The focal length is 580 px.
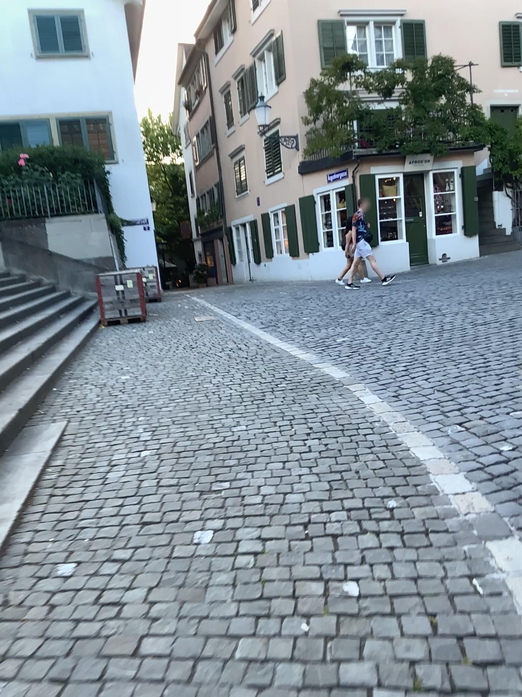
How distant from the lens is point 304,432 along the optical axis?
3.84 meters

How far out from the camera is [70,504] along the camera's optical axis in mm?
3018

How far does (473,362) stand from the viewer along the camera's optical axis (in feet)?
16.3

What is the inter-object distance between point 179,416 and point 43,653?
2.56 metres

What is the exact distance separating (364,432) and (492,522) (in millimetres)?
1309

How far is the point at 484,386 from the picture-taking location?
435 cm

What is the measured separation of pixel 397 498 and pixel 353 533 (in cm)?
40

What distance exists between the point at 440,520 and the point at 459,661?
2.84 ft

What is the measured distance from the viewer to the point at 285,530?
257 centimetres

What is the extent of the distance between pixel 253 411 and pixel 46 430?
1.55 metres

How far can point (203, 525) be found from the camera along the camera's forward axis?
106 inches

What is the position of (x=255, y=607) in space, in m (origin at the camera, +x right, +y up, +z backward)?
(-0.02, -0.95, -2.05)

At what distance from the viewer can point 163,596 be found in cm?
216

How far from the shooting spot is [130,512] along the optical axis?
2877 mm

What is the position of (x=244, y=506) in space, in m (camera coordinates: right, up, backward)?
(-0.07, -0.82, -2.84)

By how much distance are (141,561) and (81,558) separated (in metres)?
0.28

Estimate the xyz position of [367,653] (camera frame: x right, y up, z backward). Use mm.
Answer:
(334, -971, -1790)

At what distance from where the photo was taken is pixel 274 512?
276 centimetres
